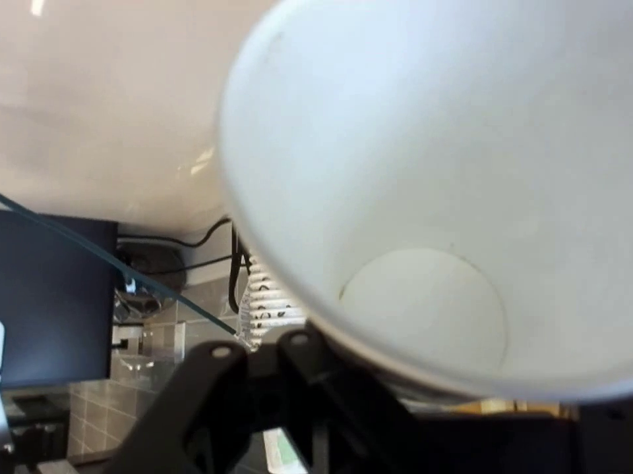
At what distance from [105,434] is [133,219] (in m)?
1.639

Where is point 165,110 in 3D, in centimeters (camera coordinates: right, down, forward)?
(-17.8, -14.9, 58.0)

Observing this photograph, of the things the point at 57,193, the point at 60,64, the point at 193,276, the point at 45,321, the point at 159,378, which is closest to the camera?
the point at 60,64

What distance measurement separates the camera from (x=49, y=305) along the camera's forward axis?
107.0 cm

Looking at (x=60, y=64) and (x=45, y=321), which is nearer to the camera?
(x=60, y=64)

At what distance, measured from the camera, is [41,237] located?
109.0 centimetres

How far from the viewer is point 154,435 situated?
86 millimetres

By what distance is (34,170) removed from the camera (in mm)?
794

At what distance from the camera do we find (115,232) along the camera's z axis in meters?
1.165

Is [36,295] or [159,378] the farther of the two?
[159,378]

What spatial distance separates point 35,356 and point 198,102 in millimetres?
769

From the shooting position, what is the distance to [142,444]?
8.4 cm

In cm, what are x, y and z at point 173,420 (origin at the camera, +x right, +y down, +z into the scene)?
(-2.6, 3.4, 9.0)

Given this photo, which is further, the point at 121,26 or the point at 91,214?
the point at 91,214

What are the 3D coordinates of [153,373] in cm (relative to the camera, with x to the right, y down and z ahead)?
(-59.0, 49.9, 178.5)

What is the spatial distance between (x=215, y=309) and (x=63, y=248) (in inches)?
14.34

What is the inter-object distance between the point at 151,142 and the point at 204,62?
239mm

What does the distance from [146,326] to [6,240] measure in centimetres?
82.5

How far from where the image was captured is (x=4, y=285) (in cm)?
103.8

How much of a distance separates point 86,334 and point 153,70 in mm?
797

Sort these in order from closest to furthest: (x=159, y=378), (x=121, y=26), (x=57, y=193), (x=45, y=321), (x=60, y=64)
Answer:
1. (x=121, y=26)
2. (x=60, y=64)
3. (x=57, y=193)
4. (x=45, y=321)
5. (x=159, y=378)

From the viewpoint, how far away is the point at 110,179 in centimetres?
84.0

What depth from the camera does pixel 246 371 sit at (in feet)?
0.375
